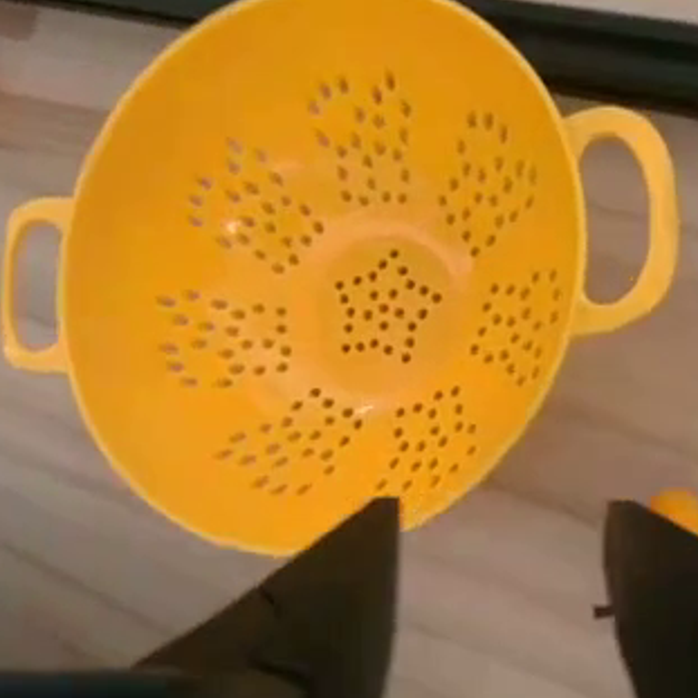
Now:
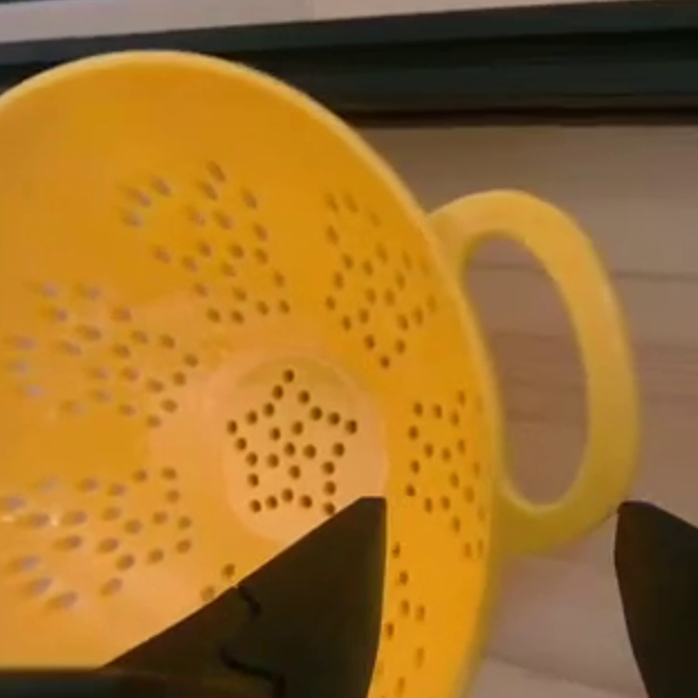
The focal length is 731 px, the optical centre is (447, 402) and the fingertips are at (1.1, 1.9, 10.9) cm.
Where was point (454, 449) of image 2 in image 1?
[519, 317]
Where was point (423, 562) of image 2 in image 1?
[479, 396]
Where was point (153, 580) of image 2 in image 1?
[255, 386]
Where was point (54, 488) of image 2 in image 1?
[197, 300]
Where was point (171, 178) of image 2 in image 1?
[353, 80]
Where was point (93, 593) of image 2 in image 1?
[209, 383]
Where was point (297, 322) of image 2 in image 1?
[410, 212]
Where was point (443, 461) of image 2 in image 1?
[507, 326]
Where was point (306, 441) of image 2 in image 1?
[397, 304]
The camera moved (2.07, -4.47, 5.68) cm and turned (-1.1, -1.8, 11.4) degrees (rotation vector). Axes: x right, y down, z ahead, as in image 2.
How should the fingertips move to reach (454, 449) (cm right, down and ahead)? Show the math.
Match in image 1: (519, 317)
Lens distortion: small
With the camera's turn undone = (519, 317) rotated by (1.1, 1.8, -11.4) degrees = (523, 288)
Disparity in y = 288 - 449 = -161 px
Pixels from centre = 288 - 402 = -114 px
Depth = (focal length * move down - pixels from centre * move ahead) / disparity = (731 * (-4.47) - (-114) * 5.68) / (-161) = (-3267.57 - (-647.52)) / (-161) = -2620.05 / (-161) = 16.3 cm
Right of the camera = (x - centre x) * depth / focal length = (454 - 447) * 16.3 / 731 = 0.2 cm
Down from the camera = (y - centre y) * depth / focal length = (449 - 402) * 16.3 / 731 = 1.0 cm
From the fingertips = (right, down, depth) - fingertips = (0.2, 1.0, 16.3) - (1.1, 1.9, 10.9) = (-0.9, -0.9, 5.4) cm
Would the fingertips close on that exact spot? no
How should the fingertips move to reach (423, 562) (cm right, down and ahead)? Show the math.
Match in image 1: (479, 396)
Lens distortion: small
With the camera's turn undone = (479, 396) rotated by (1.1, 1.8, -11.4) degrees = (499, 374)
Disparity in y = 374 - 562 = -188 px
Pixels from centre = 374 - 402 = -28 px
Depth = (focal length * move down - pixels from centre * move ahead) / disparity = (731 * (-4.47) - (-28) * 5.68) / (-188) = (-3267.57 - (-159.04)) / (-188) = -3108.53 / (-188) = 16.5 cm
Right of the camera = (x - centre x) * depth / focal length = (423 - 447) * 16.5 / 731 = -0.5 cm
Down from the camera = (y - centre y) * depth / focal length = (562 - 402) * 16.5 / 731 = 3.6 cm
From the fingertips = (right, down, depth) - fingertips = (-0.5, 3.6, 16.5) - (1.1, 1.9, 10.9) = (-1.6, 1.7, 5.6) cm
Would the fingertips close on that exact spot? no
